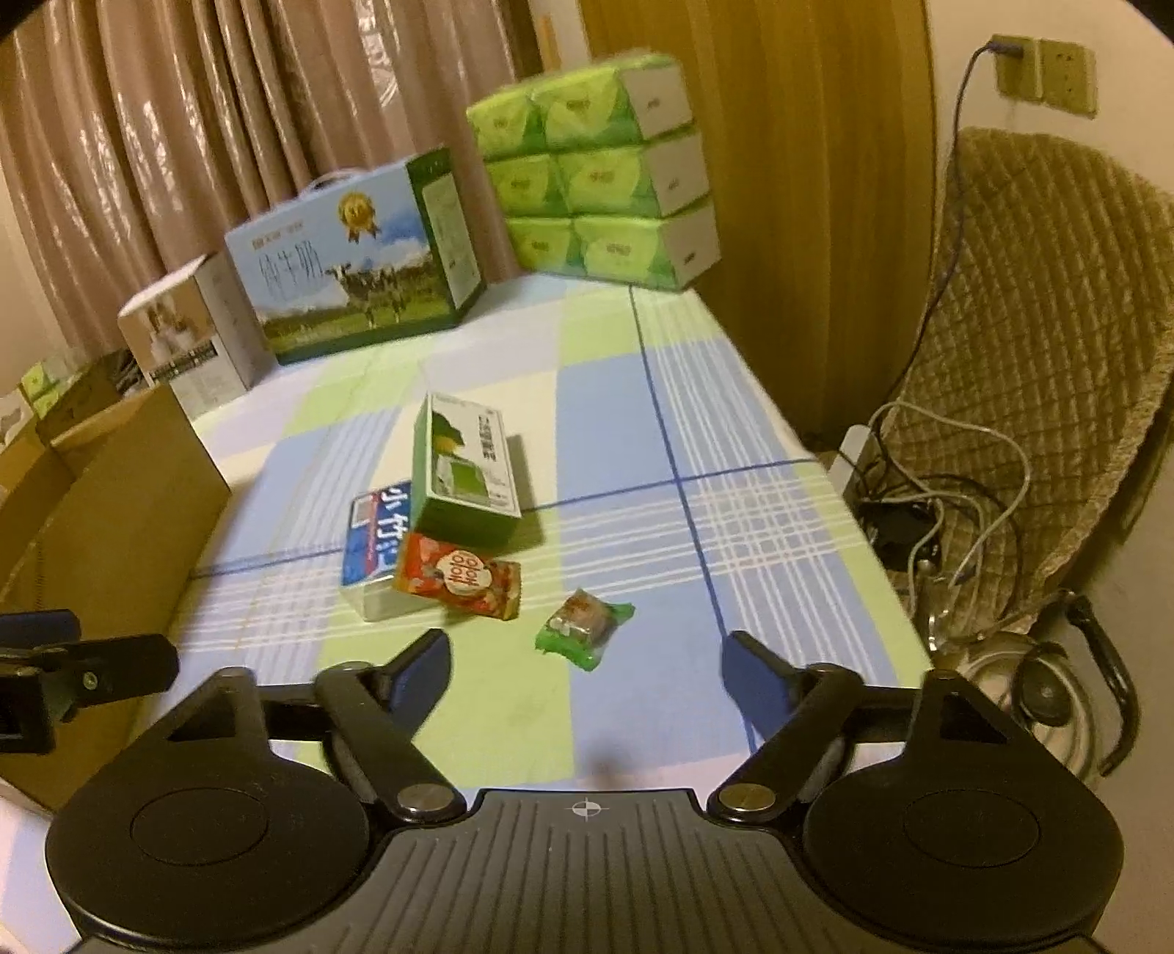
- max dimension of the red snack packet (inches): 3
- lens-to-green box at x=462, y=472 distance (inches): 12
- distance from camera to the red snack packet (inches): 11
